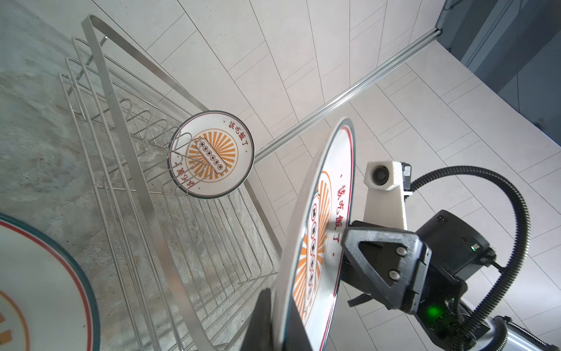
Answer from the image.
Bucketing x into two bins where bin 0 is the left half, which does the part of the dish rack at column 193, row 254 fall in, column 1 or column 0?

column 0

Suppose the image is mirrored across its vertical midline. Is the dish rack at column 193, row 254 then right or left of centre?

right

